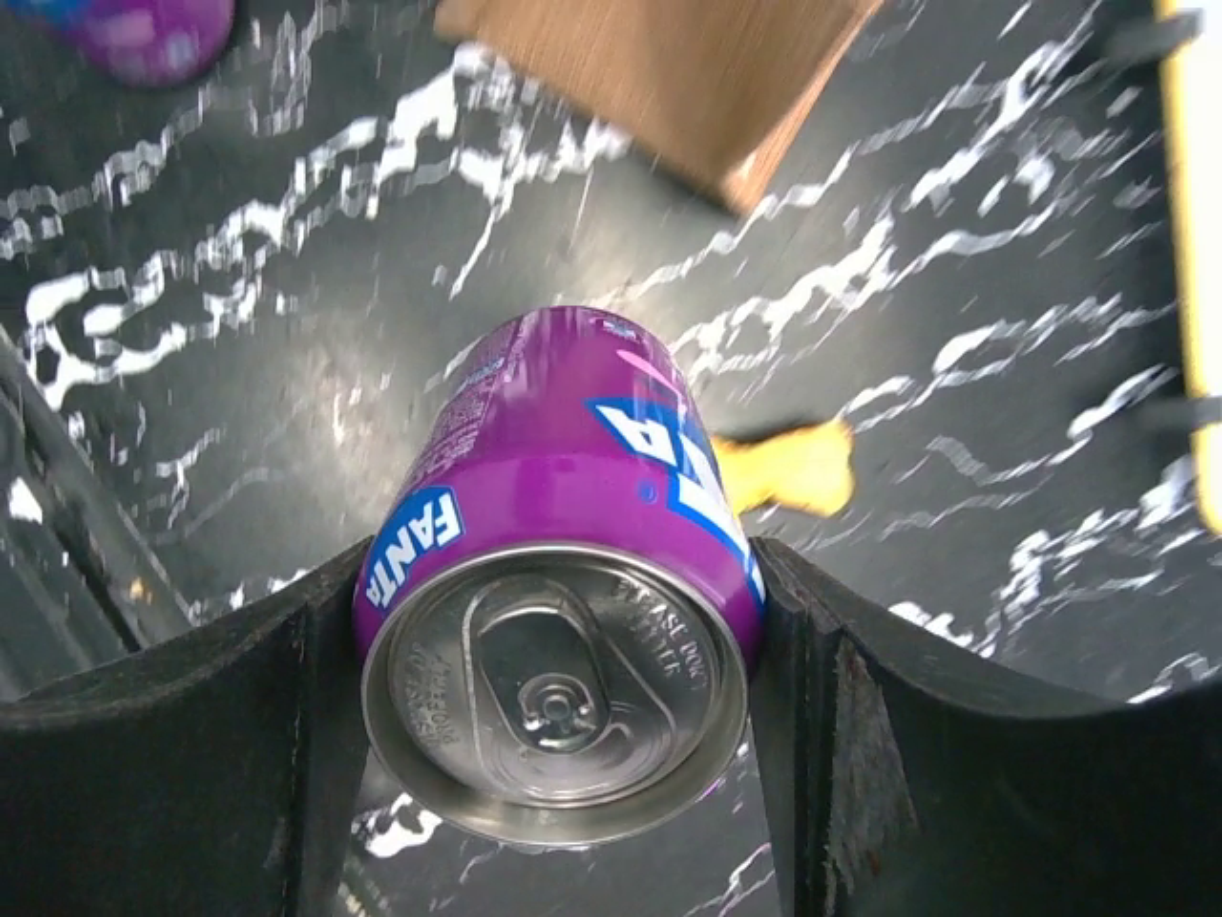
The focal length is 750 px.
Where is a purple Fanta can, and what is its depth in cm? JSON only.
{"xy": [558, 610], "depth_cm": 9.8}
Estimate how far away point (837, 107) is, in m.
0.301
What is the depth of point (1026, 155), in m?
0.312
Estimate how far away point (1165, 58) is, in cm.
29.4
